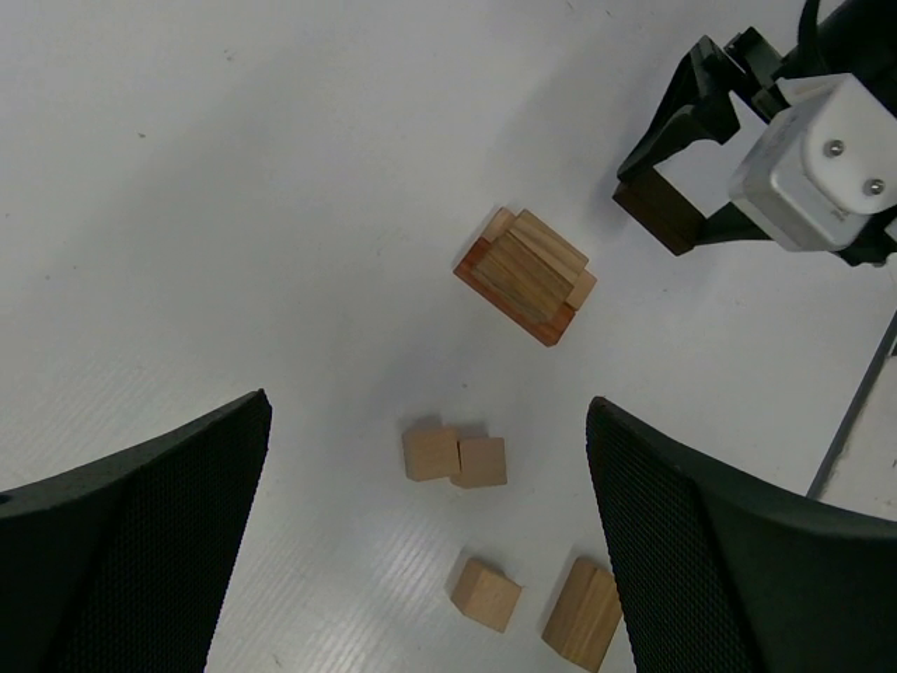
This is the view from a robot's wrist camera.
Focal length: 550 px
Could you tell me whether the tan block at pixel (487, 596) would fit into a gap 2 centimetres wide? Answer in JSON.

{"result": false}

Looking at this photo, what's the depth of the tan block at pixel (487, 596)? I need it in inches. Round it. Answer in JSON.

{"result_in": 13}

